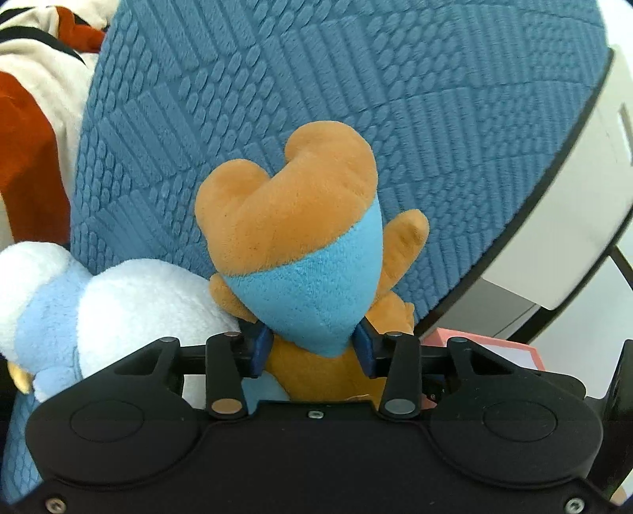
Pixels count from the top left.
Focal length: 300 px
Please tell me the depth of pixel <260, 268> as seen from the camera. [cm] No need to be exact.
10
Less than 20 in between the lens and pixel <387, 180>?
Yes.
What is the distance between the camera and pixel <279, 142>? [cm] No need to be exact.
17
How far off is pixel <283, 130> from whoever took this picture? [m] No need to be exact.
0.17
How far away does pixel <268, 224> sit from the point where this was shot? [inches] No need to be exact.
4
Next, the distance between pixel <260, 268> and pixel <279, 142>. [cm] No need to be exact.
10
